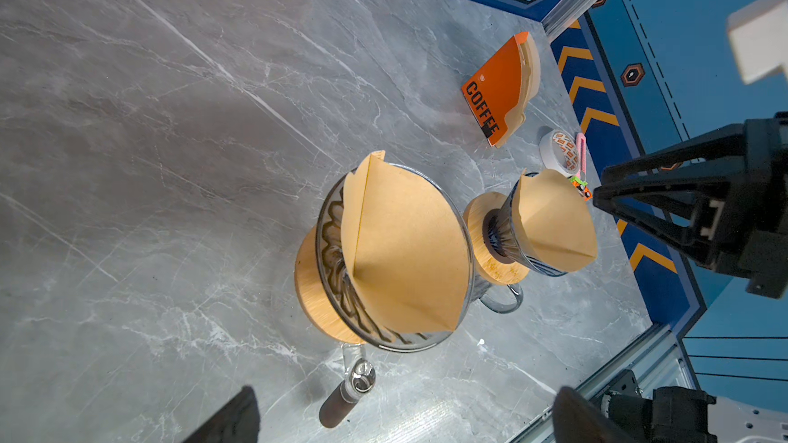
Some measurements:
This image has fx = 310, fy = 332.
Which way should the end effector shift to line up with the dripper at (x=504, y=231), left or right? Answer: right
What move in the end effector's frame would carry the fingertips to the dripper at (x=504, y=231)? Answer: right 9.6 cm; down 4.2 cm; forward 19.6 cm
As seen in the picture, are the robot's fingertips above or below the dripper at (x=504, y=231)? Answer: below
